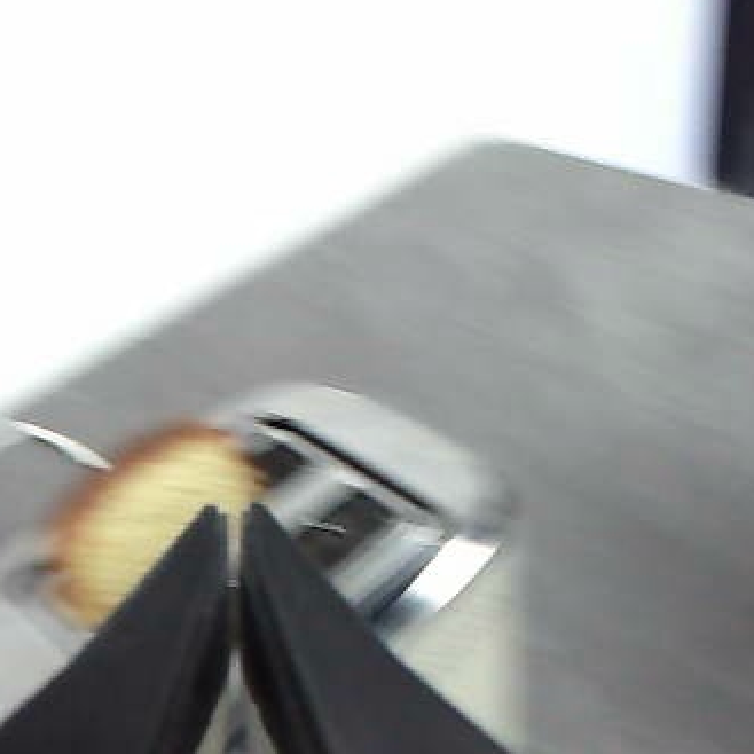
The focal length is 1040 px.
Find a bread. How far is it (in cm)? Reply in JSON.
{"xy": [122, 521], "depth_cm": 43.7}
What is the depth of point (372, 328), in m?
0.931
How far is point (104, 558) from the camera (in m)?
0.436
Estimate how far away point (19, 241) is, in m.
0.853
